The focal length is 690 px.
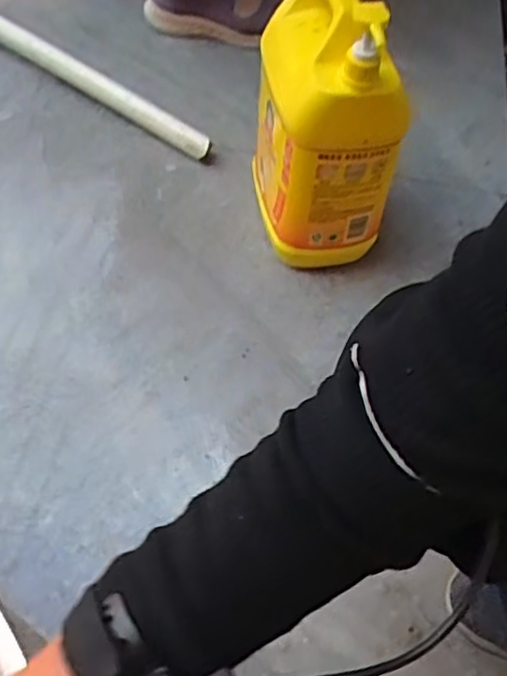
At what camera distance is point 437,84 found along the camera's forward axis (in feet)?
3.653

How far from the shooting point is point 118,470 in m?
0.682

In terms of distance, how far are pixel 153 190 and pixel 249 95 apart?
0.222 meters

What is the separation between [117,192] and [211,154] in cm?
15.2

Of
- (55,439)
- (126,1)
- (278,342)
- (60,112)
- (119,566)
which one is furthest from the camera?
(126,1)

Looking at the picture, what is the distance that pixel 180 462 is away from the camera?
69.4cm

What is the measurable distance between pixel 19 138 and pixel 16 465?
1.617ft

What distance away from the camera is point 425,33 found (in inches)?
43.12

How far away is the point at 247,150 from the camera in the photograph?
96.9 cm

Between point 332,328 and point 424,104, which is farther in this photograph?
point 424,104

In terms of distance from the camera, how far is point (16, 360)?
2.495 feet

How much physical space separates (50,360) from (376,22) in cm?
47.1

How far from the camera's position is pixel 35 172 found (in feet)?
3.084

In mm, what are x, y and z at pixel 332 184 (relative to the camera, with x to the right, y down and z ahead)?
(82, -159, 714)

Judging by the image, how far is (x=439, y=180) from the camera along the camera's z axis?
3.069 feet

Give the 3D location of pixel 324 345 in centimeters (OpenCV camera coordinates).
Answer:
(8.1, 0.9, 77.8)

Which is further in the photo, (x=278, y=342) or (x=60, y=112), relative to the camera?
(x=60, y=112)

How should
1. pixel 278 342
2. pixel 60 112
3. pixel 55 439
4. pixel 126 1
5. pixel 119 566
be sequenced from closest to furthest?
1. pixel 119 566
2. pixel 55 439
3. pixel 278 342
4. pixel 60 112
5. pixel 126 1

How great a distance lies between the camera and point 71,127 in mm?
981

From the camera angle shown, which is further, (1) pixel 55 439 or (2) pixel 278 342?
(2) pixel 278 342

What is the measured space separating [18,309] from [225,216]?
0.284 metres

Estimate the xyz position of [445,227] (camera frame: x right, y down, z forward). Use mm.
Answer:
(254, -146, 901)

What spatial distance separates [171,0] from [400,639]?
94.8 centimetres
